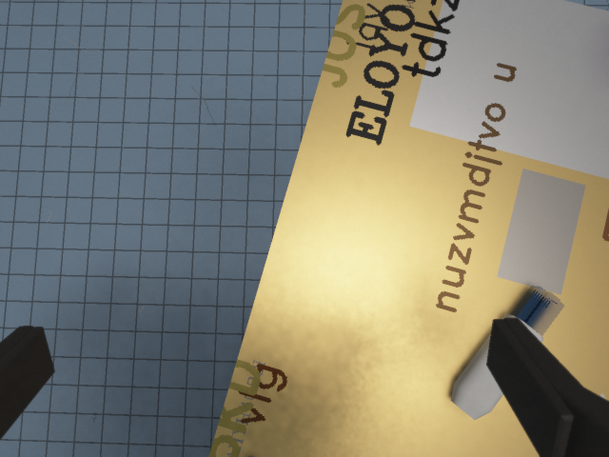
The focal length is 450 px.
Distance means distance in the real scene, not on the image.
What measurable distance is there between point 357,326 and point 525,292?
0.223 feet

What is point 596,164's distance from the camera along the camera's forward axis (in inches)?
7.25

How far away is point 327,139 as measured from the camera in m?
0.19

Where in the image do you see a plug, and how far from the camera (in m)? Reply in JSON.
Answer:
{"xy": [476, 375], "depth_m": 0.166}

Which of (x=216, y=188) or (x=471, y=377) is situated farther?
(x=216, y=188)

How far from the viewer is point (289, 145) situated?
0.623 ft

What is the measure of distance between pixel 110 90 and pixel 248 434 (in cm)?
15.3

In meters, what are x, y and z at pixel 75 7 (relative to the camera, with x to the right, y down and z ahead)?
(-0.101, -0.097, 0.199)

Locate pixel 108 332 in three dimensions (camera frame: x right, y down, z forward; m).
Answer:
(-0.079, 0.042, 0.183)

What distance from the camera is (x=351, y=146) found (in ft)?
0.61

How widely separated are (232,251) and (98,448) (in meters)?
0.09

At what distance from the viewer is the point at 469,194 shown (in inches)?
7.24

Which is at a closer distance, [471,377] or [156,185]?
[471,377]

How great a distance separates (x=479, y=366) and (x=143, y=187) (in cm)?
15.0

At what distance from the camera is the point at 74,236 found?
0.617 feet

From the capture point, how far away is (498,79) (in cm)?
18.9

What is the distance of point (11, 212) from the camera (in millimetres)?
190
